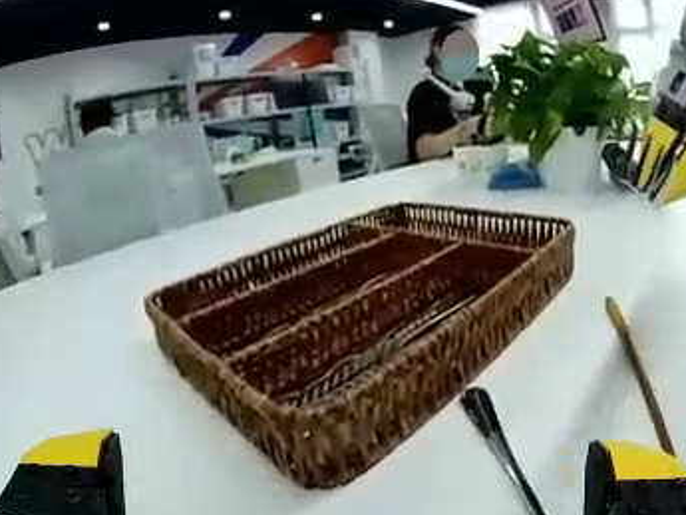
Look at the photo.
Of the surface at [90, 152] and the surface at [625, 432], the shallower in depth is the surface at [625, 432].
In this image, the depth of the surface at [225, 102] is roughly 16 ft.
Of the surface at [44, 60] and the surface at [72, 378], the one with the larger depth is the surface at [44, 60].
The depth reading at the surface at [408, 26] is 18 ft.
